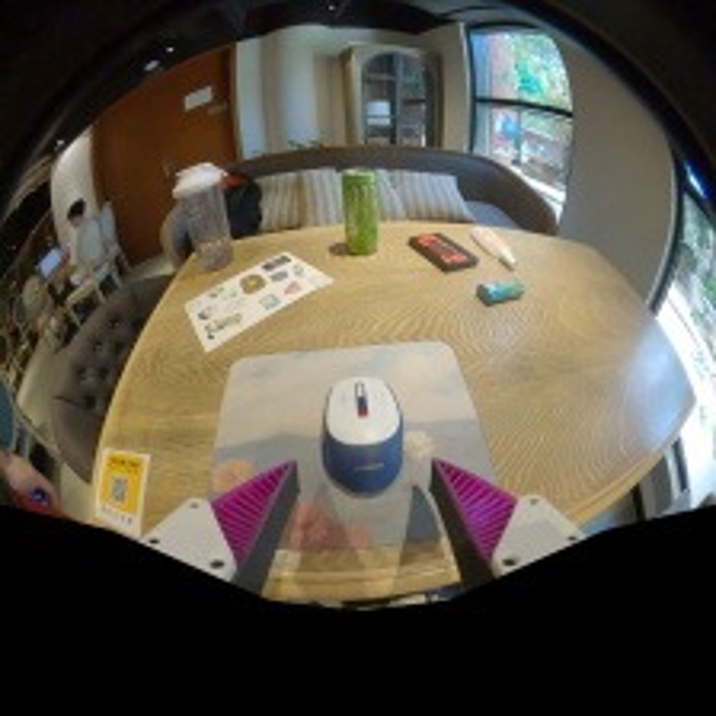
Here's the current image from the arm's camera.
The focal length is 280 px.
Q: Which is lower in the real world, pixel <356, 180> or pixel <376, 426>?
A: pixel <376, 426>
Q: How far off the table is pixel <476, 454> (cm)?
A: 0.0
